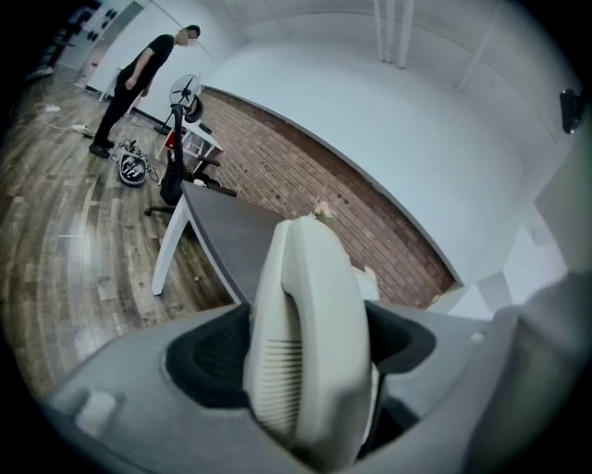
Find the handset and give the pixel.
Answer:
(310, 343)

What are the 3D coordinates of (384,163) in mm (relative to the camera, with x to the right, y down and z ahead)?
(572, -493, 792)

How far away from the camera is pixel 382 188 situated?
32.44 inches

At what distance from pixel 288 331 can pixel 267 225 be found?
0.70 meters

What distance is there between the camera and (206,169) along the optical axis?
1.53 metres

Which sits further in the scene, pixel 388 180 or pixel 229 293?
pixel 388 180

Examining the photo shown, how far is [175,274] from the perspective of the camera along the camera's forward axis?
796 mm

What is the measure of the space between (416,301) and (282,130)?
189.9 centimetres

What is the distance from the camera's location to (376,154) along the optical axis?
2.652 feet

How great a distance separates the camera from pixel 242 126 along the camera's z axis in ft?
4.47

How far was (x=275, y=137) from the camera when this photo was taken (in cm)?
121.0

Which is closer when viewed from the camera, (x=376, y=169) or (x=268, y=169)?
(x=376, y=169)

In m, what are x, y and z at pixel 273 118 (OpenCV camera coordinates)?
(-0.284, -1.284, 1.229)

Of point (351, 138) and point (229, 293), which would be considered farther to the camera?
point (351, 138)

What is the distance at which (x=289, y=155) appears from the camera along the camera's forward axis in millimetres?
1153

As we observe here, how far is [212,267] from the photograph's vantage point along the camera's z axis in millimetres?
1119

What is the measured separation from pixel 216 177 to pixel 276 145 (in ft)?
2.67

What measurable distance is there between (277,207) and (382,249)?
891 millimetres
